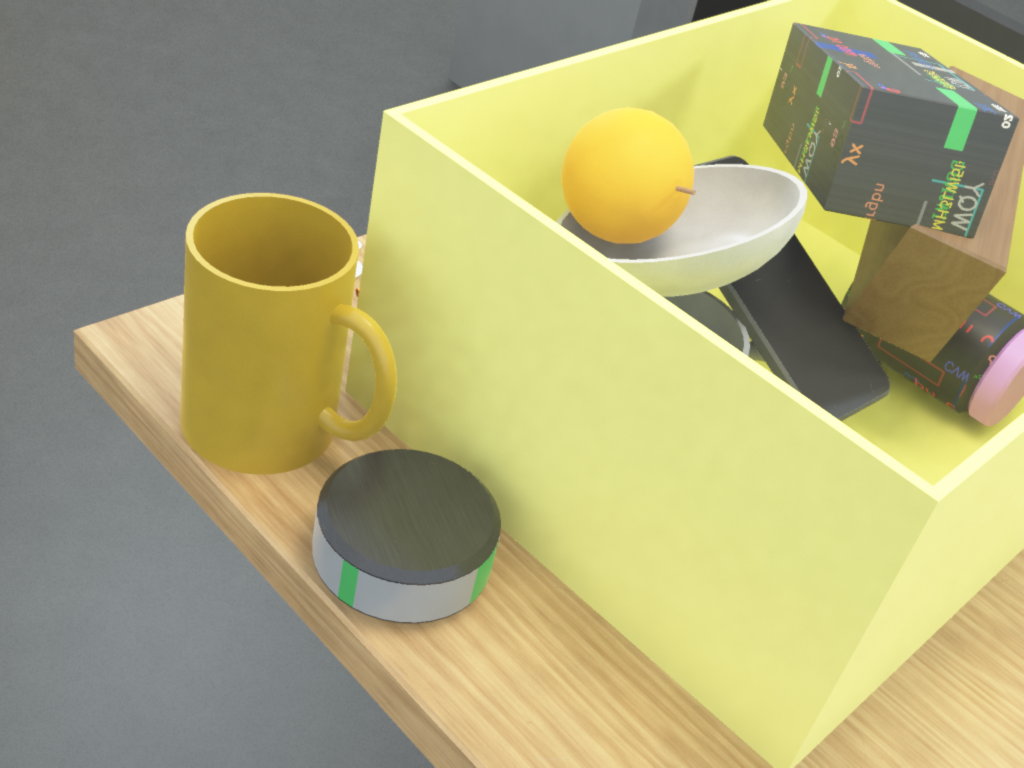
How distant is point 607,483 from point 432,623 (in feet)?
0.337

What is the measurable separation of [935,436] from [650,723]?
294 mm

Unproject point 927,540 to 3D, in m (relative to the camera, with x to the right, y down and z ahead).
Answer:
(0.154, 0.058, 0.479)

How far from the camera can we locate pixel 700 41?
0.742m

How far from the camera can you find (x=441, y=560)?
569 millimetres

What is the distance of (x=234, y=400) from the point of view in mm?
607

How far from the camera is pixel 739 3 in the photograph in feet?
8.325

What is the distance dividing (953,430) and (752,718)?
0.940 feet

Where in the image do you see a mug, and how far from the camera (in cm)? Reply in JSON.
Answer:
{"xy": [273, 335], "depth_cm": 58.2}

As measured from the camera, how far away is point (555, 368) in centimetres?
56.9

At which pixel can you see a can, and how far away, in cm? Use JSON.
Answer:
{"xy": [405, 535], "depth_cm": 57.6}

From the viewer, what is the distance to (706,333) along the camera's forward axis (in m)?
0.503

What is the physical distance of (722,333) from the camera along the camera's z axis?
0.673m

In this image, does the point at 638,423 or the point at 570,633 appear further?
the point at 570,633

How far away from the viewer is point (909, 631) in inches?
22.72

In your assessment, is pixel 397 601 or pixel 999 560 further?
pixel 999 560

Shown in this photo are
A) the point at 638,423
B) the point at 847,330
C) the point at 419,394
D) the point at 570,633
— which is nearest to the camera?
the point at 638,423

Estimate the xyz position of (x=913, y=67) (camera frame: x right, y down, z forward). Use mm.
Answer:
(213, -168, 683)

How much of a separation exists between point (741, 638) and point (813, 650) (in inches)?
1.43
